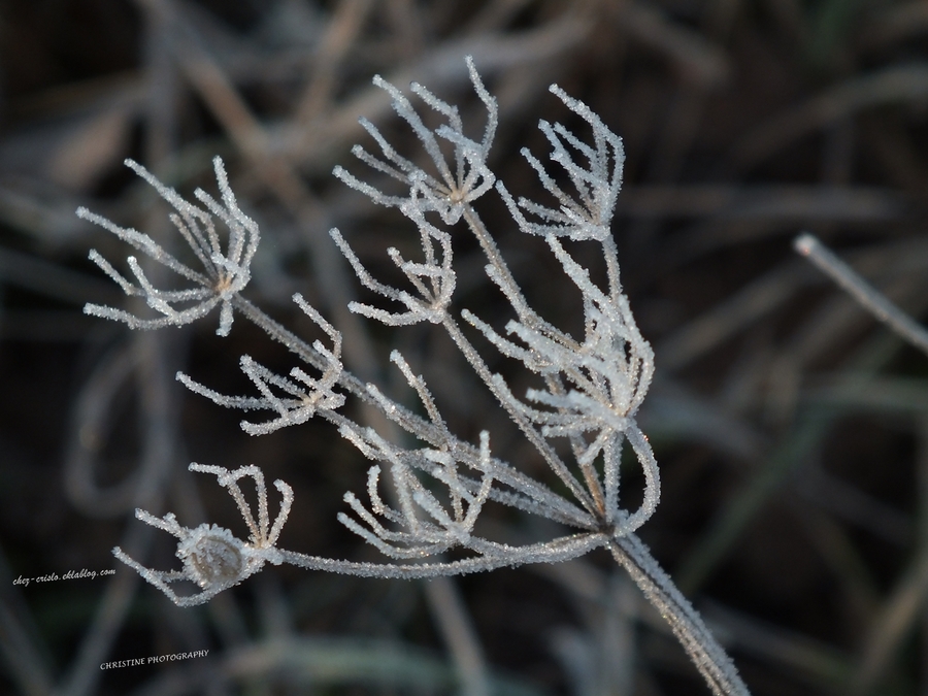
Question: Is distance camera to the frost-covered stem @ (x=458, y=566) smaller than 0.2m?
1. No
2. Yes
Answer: 2

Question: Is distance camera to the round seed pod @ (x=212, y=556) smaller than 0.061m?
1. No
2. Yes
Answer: 1

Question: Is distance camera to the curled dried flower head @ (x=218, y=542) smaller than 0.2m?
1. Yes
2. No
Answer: 1

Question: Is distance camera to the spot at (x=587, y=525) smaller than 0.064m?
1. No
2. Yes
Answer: 1

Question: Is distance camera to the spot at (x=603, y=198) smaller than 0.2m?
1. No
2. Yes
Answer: 2

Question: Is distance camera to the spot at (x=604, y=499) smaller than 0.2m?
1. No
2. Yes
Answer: 2

